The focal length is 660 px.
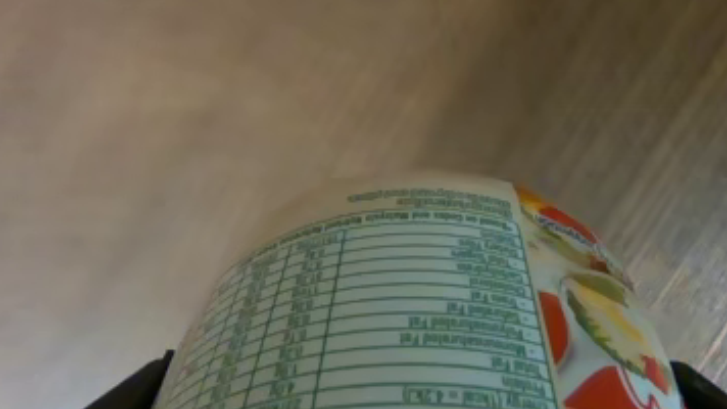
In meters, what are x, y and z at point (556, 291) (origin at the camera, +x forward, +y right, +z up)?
(0.076, 0.022, -0.010)

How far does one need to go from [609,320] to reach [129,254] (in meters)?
0.128

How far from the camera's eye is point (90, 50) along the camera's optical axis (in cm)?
17.2

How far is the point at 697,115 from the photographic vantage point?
0.154m

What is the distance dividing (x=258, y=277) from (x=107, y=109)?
0.107 metres

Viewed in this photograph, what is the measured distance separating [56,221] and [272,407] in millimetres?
127

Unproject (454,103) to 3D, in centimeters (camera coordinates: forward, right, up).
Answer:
(16.1, 2.3, 2.5)

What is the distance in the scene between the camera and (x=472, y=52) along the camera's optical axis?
0.160 m

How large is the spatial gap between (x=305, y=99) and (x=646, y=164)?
85 mm

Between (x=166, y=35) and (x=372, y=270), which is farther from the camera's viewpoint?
(x=166, y=35)

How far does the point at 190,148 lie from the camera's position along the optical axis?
6.64 inches

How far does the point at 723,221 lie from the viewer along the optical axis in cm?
15.4

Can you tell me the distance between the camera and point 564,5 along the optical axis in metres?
0.158

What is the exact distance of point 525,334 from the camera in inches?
2.75

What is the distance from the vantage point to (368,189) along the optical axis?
0.090 m

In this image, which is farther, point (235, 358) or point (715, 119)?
point (715, 119)

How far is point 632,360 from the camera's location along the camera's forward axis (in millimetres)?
73

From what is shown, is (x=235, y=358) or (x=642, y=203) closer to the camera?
(x=235, y=358)

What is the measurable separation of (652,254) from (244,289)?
111 mm

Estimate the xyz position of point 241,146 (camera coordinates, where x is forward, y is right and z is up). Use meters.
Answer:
(0.167, -0.030, 0.015)

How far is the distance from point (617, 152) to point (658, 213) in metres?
0.018
